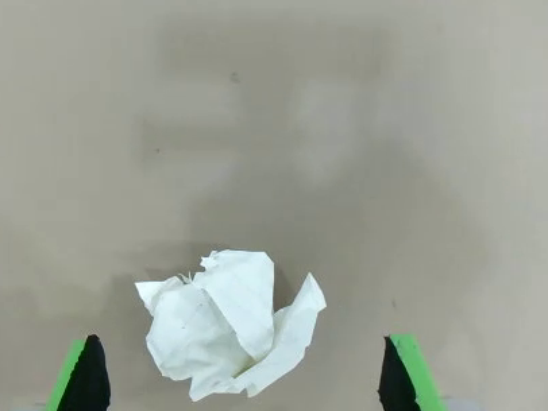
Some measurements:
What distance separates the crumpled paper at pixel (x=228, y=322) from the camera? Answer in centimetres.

The camera is 15 centimetres from the crumpled paper at pixel (x=228, y=322).

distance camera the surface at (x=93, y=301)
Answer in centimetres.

About 18 centimetres from the camera.

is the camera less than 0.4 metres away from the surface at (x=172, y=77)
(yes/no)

yes

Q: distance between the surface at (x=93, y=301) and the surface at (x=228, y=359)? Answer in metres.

0.06 metres

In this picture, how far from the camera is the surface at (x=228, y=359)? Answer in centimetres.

16 centimetres, roughly.

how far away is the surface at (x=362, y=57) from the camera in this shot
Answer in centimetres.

The depth is 16 centimetres.

